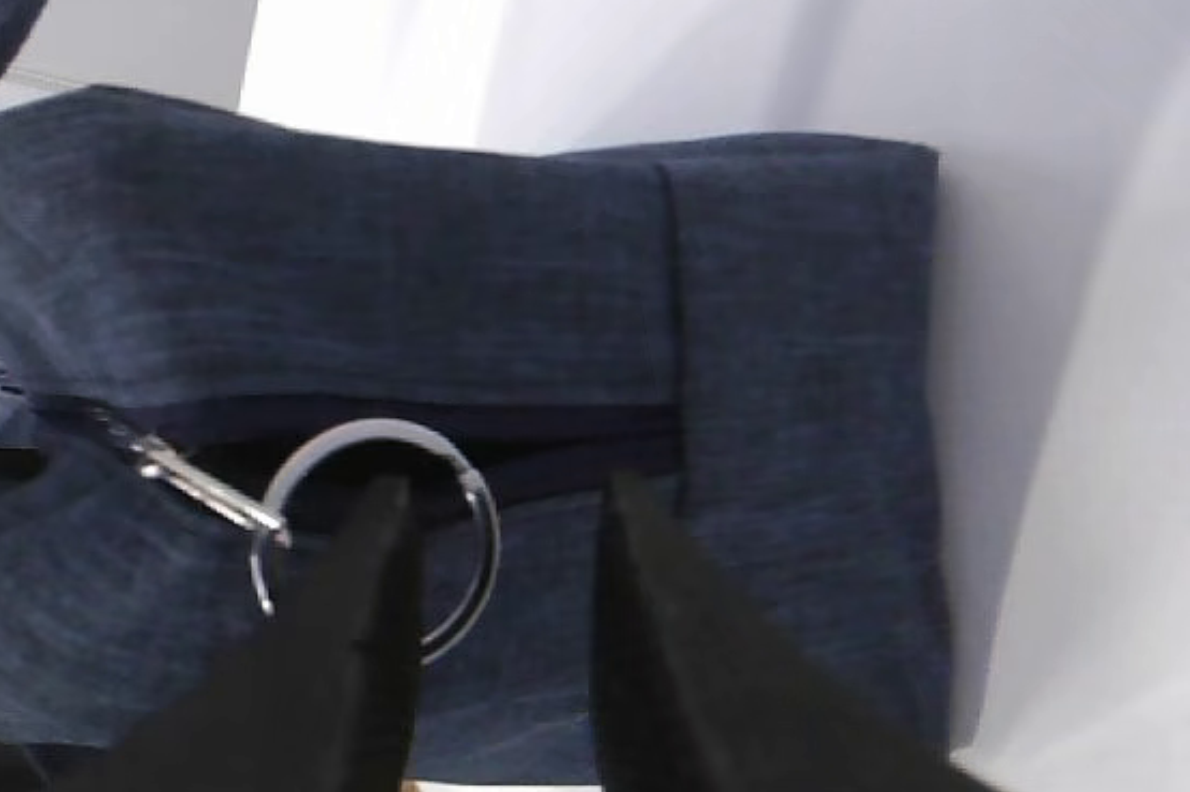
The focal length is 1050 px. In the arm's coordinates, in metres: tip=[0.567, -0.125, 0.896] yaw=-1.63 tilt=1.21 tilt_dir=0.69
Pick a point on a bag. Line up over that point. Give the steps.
Bag: at (697, 316)
Going straight down, the gripper lands at: (1155, 590)
Error right in the picture ≈ -0.013 m
Error up in the picture ≈ 0.039 m
Picture right, in the arm's axes = (cos(yaw), sin(yaw)) = (cos(-1.63), sin(-1.63)) = (-0.059, -0.998)
Picture up, in the arm's axes = (-sin(yaw), cos(yaw)) = (0.998, -0.059)
Move = error right × picture right + error up × picture up = -0.013 × (-0.059, -0.998) + 0.039 × (0.998, -0.059) = (0.040, 0.011) m
Goal = tip + move = (0.567, -0.125) + (0.040, 0.011) = (0.607, -0.114) m
Distance to move = √(0.040² + 0.011²) = 0.041 m
Lined up before moving (within 0.02 m)? 0.041 ≥ 0.02, so no
